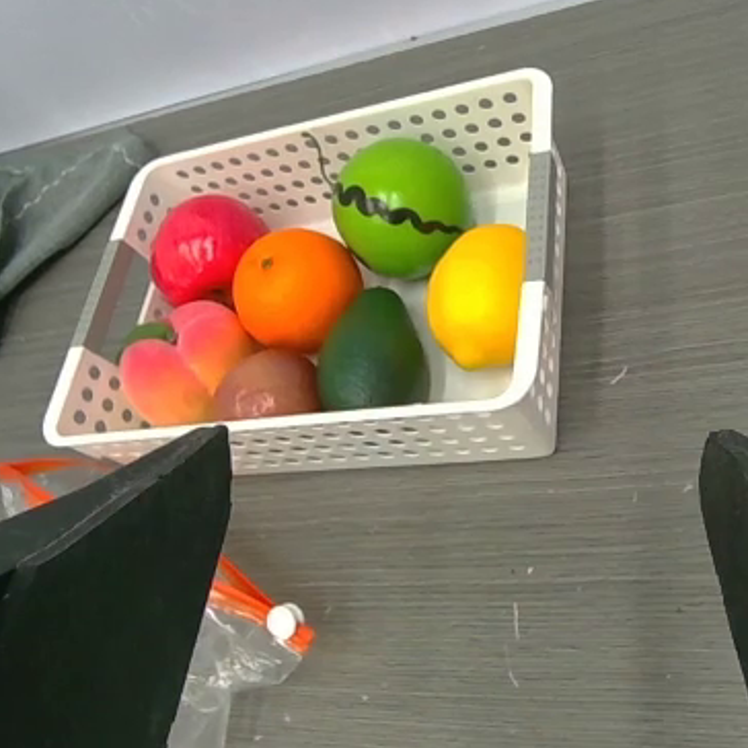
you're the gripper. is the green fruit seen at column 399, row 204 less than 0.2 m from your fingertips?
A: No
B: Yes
A
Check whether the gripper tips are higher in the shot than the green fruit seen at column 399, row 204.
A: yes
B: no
B
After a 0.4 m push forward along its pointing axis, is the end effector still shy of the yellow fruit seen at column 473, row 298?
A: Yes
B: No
B
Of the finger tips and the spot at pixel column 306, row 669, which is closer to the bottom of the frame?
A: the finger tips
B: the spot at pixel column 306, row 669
B
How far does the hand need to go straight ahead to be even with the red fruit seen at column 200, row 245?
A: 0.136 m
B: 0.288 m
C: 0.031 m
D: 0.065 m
B
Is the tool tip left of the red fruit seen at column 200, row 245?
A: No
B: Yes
A
